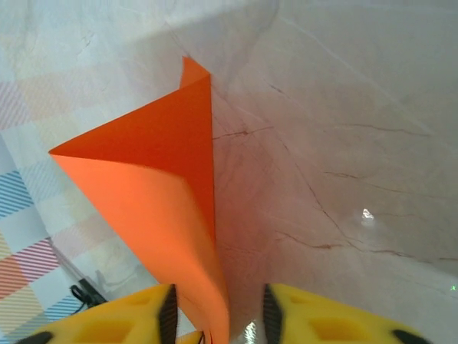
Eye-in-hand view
fingertips → the orange paper @ (156, 216): 6.5 cm
